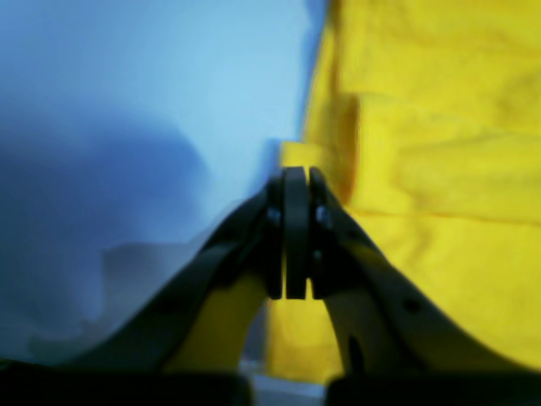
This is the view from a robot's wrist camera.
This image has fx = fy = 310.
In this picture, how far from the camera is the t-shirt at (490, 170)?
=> Approximately 16.3 cm
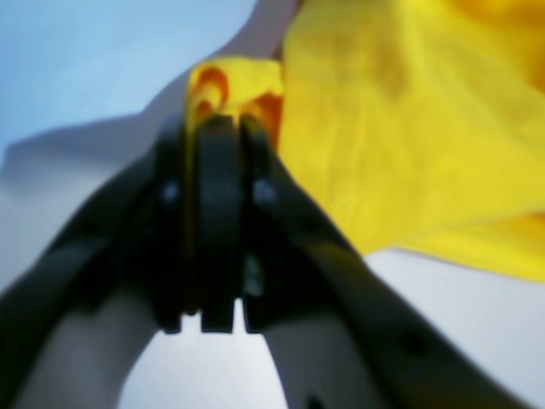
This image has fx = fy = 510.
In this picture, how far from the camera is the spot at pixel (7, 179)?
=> Approximately 14.3 cm
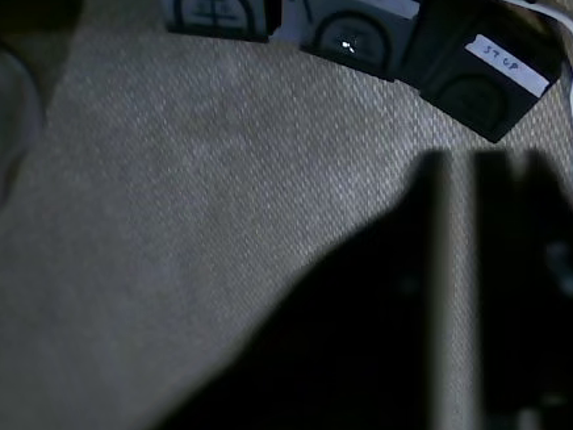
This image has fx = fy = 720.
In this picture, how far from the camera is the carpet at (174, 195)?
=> Approximately 84.0 cm
